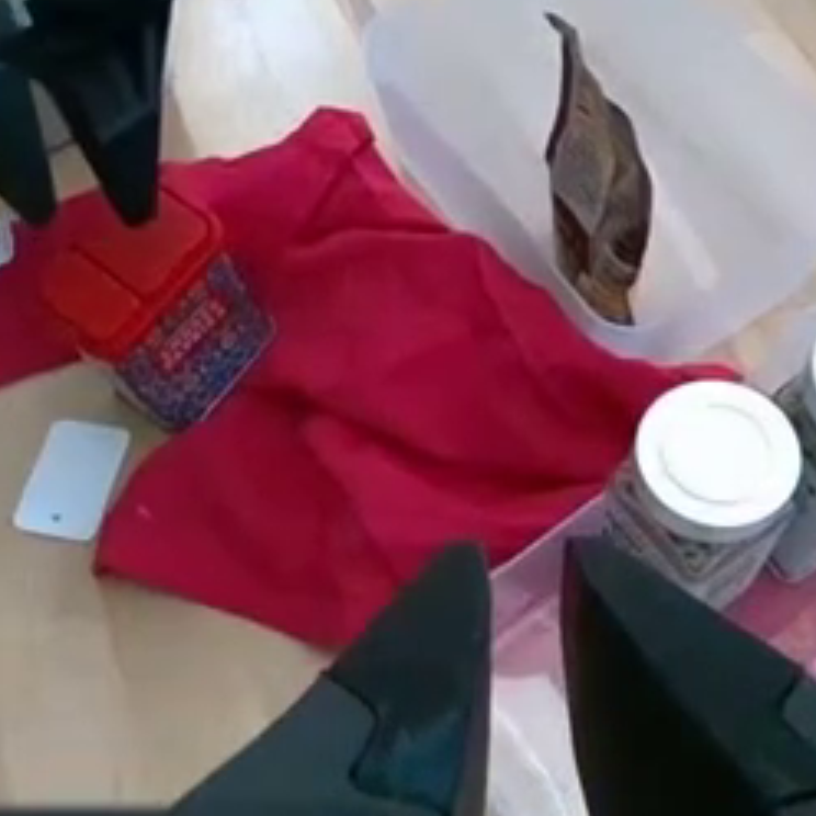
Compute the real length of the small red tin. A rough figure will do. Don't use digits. nine centimetres
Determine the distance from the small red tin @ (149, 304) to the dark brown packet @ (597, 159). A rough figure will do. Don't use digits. seventeen centimetres
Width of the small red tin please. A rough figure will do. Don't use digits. six centimetres
